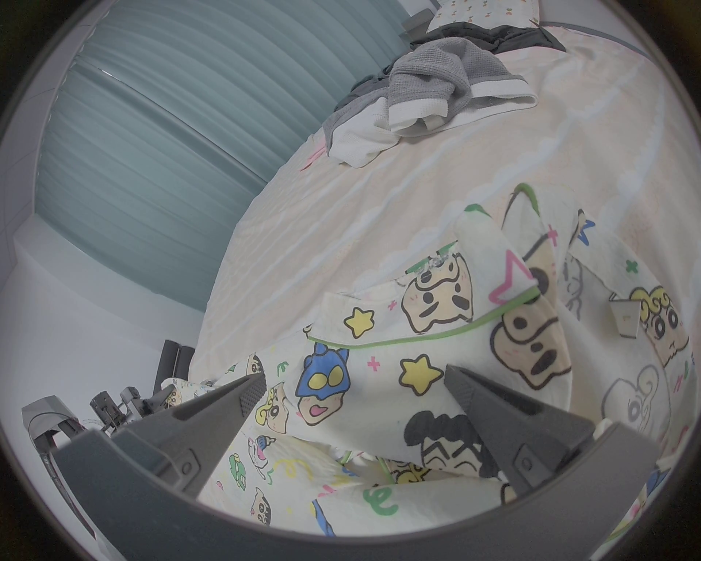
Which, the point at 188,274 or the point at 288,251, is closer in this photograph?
the point at 288,251

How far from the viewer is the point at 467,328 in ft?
0.292

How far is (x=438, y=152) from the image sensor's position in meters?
0.162

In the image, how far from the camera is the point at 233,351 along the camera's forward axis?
0.946 feet

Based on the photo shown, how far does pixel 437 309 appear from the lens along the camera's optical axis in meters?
0.107

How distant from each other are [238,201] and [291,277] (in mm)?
1430

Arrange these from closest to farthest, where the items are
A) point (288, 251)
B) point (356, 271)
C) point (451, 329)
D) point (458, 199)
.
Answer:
point (451, 329) < point (458, 199) < point (356, 271) < point (288, 251)

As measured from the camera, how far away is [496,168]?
11.3 centimetres

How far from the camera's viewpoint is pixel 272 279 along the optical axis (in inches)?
11.52

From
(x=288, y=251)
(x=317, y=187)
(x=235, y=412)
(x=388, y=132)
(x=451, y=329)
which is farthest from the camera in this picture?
(x=317, y=187)

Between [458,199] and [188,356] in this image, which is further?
[188,356]

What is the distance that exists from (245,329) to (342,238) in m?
0.225

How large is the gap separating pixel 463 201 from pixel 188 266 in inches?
83.94

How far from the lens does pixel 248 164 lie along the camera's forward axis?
110.7cm

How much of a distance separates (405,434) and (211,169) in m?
1.665

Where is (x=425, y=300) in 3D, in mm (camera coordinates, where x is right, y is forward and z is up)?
(48, 115, -12)

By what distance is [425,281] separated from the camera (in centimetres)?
12.0

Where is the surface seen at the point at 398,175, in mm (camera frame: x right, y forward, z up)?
(54, 192, 118)

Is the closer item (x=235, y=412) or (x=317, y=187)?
(x=235, y=412)

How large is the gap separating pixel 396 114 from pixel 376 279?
0.191 metres

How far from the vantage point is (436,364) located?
93mm

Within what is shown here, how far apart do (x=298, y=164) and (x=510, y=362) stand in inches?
32.95

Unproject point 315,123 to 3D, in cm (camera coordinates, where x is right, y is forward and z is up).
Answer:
(-23.8, 106.7, 108.9)
